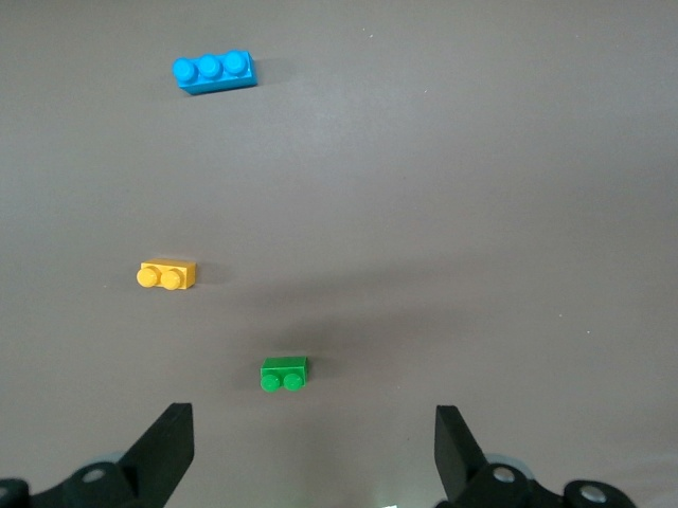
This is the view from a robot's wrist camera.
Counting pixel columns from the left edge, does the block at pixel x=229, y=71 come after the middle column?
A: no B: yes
A
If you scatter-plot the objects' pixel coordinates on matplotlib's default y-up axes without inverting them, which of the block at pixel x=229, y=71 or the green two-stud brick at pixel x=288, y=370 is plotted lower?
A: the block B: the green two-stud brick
A
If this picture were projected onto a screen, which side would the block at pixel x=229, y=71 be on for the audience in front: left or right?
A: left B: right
A
